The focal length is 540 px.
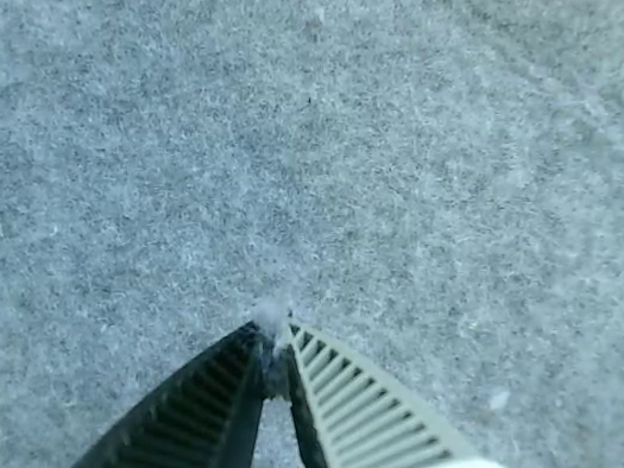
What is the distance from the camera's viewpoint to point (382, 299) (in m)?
0.17

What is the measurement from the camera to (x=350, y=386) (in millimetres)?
103

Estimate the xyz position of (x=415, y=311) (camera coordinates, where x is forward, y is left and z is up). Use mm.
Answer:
(166, -32, -24)

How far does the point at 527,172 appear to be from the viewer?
0.17m

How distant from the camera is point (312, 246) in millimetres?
169

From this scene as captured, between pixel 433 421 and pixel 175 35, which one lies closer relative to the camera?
pixel 433 421

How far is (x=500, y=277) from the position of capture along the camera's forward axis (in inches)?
6.56

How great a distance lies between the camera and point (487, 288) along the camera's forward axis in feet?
0.55

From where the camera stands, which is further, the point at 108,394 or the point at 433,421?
the point at 108,394

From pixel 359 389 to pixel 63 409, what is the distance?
11.0cm

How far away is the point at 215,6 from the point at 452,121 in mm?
86

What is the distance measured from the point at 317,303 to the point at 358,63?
78mm

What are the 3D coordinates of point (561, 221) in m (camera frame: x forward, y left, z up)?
(0.168, -0.077, 0.004)

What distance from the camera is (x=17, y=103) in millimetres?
178

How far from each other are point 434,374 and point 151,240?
3.86 inches

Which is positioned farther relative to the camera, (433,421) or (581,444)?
(581,444)

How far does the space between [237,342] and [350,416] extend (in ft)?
0.12

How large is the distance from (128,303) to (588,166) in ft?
0.49

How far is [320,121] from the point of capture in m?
0.17

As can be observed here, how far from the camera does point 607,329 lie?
16.4 cm

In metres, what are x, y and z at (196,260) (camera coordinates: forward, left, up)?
(0.170, 0.037, -0.009)
